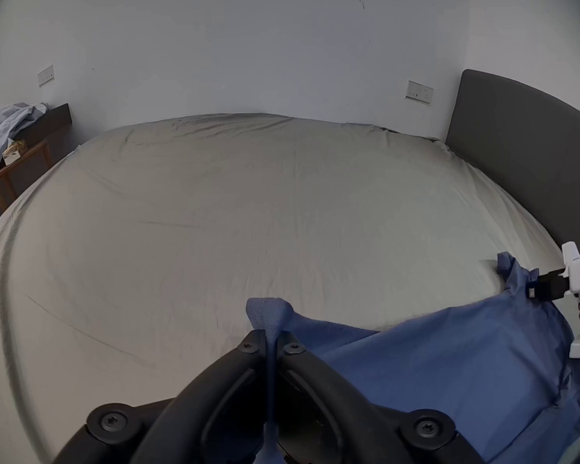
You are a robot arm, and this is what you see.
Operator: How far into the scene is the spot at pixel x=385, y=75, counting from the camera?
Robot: 87.9 centimeters
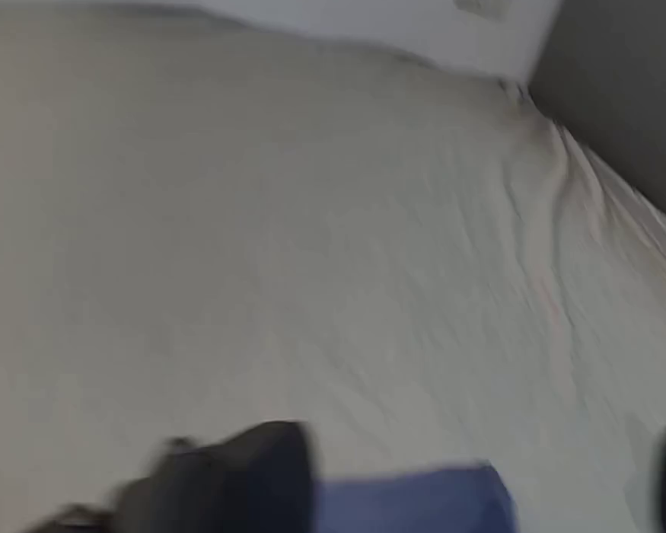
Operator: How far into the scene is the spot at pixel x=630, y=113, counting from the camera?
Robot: 78.9 centimeters
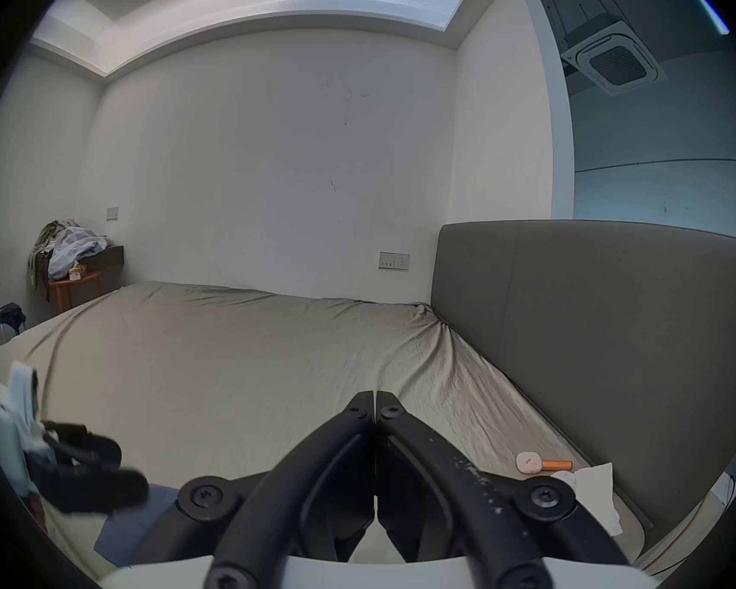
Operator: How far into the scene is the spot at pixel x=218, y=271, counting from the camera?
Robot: 133.5 centimeters
